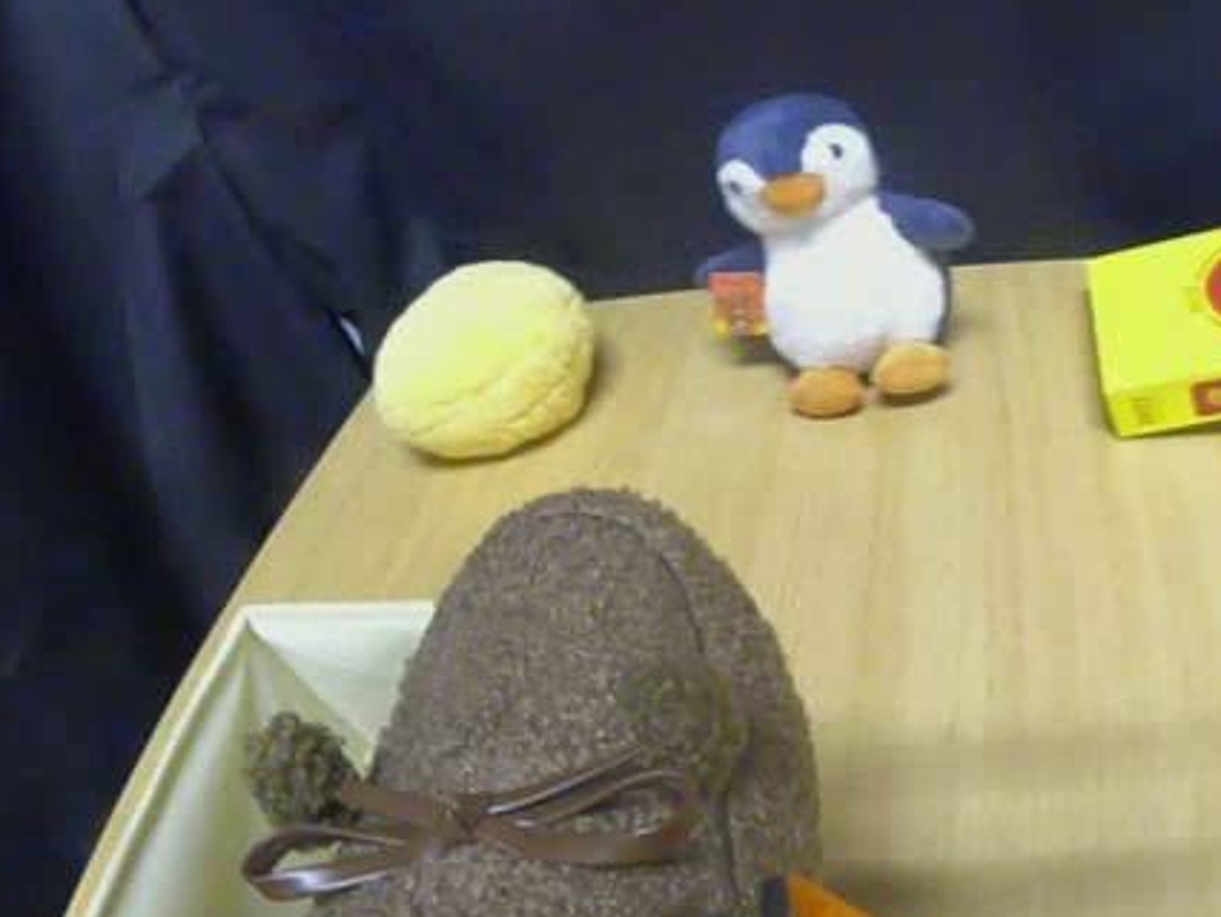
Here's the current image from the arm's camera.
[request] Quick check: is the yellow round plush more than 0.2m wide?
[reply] No
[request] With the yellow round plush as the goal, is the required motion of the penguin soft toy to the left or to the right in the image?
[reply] left
